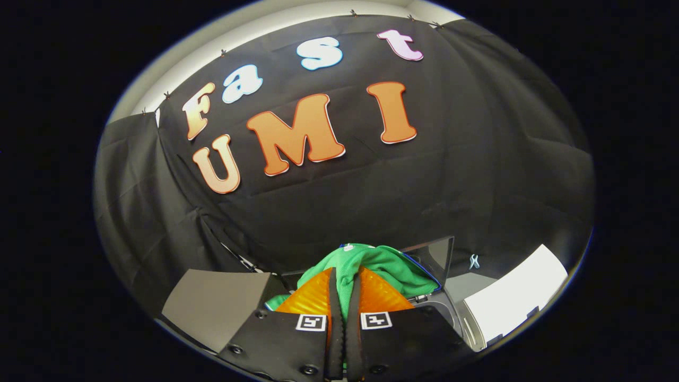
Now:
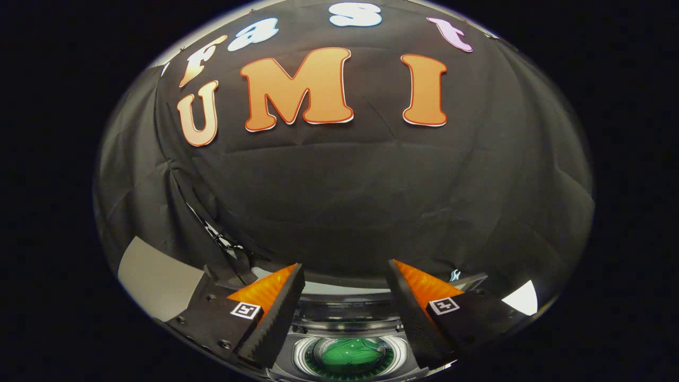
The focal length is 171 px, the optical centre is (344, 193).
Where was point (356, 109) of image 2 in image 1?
[345, 144]
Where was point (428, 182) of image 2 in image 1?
[417, 185]
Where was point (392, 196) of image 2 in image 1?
[393, 203]
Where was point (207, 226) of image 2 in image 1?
[242, 260]
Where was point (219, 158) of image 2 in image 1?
[246, 201]
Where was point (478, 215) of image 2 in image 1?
[473, 201]
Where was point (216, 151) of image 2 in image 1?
[242, 195]
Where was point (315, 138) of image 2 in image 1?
[321, 173]
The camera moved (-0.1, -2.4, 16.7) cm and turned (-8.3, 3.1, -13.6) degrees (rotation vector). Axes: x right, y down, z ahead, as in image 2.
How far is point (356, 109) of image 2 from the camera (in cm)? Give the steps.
Same point in image 1: (345, 144)
Lens distortion: too large to triangulate
Depth by eye ≈ 47.7 cm
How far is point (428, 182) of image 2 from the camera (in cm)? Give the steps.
Same point in image 1: (417, 185)
Lens distortion: too large to triangulate
Depth by eye ≈ 60.1 cm
